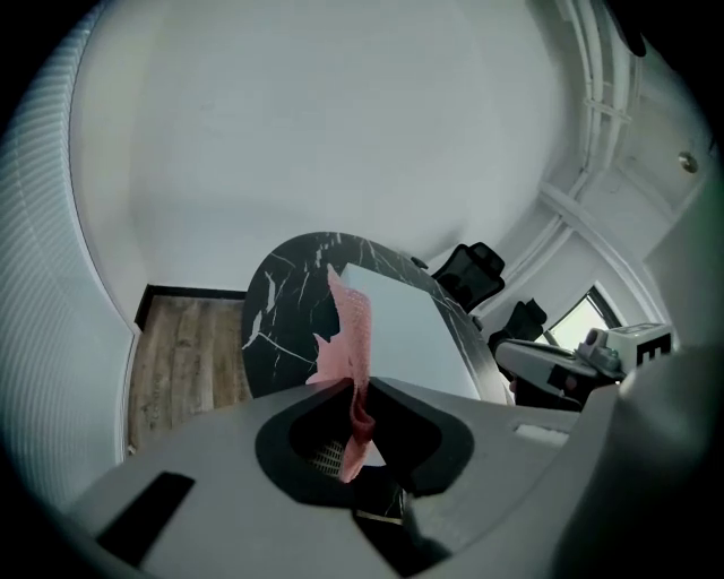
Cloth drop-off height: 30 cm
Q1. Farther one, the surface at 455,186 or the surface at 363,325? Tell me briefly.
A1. The surface at 455,186.

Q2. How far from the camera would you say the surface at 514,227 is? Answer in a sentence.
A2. It's about 159.3 centimeters away.

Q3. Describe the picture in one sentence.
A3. A gripper holds a pink cloth over a dark marbled table with a white sheet-like surface on it, in a room with pale walls and a wood-look floor.

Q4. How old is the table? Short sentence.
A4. I can't tell the table's age from the photo.

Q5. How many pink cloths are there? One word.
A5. One

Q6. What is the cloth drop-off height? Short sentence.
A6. The cloth drop-off height is 30 cm.

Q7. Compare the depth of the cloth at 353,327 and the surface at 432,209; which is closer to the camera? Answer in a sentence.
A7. That would be the cloth at 353,327.

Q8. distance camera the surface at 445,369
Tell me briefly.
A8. Close to 26.0 centimeters.

